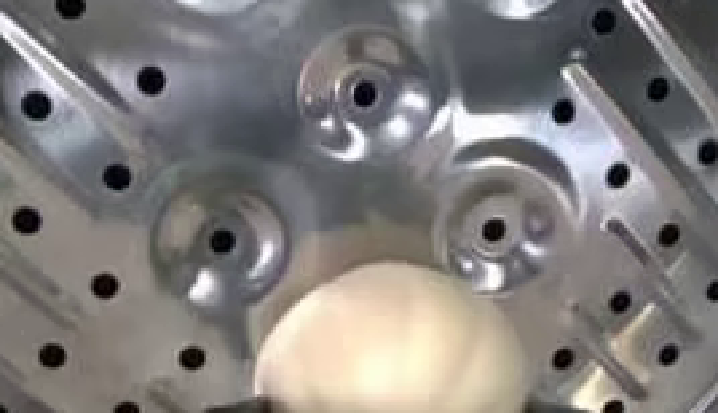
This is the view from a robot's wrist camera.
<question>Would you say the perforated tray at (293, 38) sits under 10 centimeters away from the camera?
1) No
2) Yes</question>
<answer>1) No</answer>
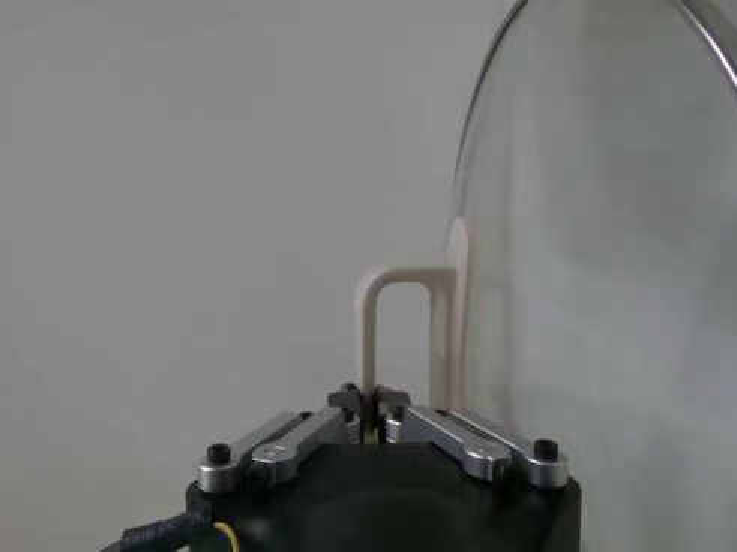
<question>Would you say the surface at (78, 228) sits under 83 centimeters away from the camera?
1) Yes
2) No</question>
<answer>1) Yes</answer>
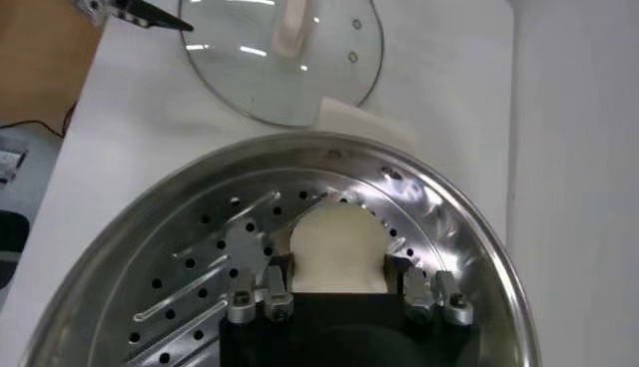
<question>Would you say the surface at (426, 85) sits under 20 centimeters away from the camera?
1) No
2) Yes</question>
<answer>1) No</answer>
